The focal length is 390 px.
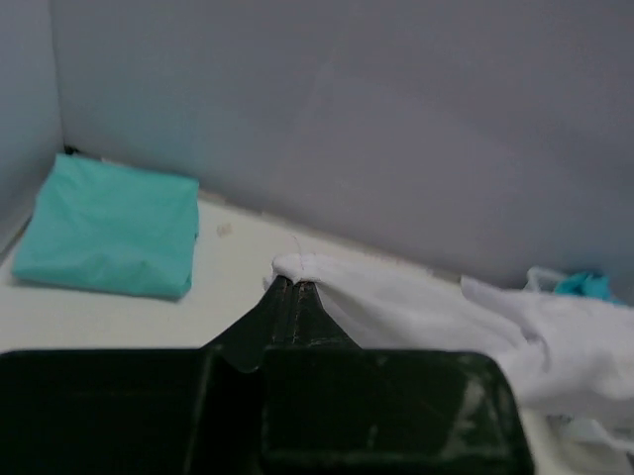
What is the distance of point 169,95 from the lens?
602 mm

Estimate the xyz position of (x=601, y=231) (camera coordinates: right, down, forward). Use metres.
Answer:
(0.569, -0.020, 0.748)

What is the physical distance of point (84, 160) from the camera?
24.91 inches

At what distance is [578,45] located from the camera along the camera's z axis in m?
0.51

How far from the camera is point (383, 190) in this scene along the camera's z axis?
2.328ft

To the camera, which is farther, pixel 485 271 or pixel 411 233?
pixel 485 271

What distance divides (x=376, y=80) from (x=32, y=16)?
0.46 metres

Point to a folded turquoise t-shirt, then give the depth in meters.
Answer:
(109, 228), 0.569 meters

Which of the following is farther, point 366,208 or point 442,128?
point 366,208

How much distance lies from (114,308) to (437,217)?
57.6cm

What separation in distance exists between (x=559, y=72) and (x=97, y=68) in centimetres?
66.9

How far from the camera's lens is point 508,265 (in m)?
0.84

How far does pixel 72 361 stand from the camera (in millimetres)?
34

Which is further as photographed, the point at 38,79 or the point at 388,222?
the point at 388,222

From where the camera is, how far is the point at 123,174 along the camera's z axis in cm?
65.0

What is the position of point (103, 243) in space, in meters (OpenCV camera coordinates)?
(-0.291, 0.004, 0.546)

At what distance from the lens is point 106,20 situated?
0.53m

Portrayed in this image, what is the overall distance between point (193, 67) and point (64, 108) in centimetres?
24.4
